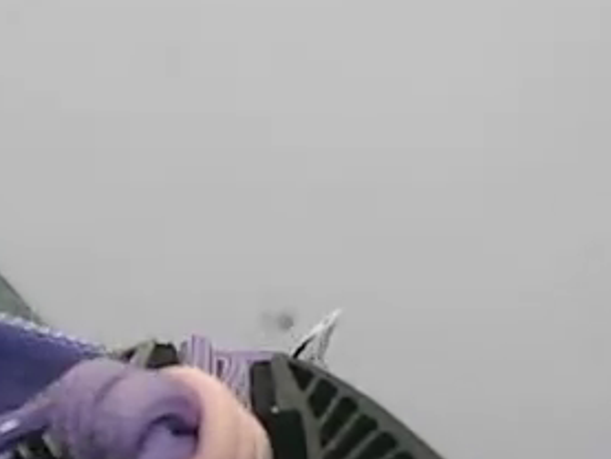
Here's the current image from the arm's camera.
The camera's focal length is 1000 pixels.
Q1. Straight-line distance, the surface at column 501, row 254 to the surface at column 58, row 232? In cm, please.
A1. about 22.1 cm

Q2. Straight-line distance, the surface at column 239, row 285 to the surface at column 294, row 223? In cm, please.
A2. about 4.4 cm

Q3. Straight-line distance, the surface at column 140, row 38 to the surface at column 157, row 5? In cm, please.
A3. about 1.8 cm

Q4. Say the depth of the surface at column 501, row 254. In cm, please.
A4. about 45.6 cm

